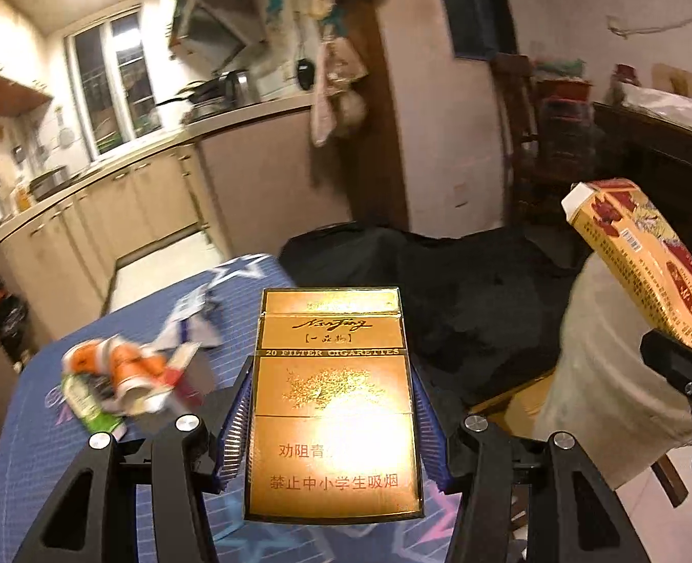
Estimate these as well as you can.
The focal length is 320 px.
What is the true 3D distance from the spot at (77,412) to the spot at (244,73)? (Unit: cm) 136 centimetres.
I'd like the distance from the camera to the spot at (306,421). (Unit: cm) 9 centimetres.
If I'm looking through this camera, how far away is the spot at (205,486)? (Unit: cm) 6 centimetres.
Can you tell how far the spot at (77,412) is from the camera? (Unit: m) 0.25 metres.
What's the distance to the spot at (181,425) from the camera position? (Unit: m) 0.07 metres.
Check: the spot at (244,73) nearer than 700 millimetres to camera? No.
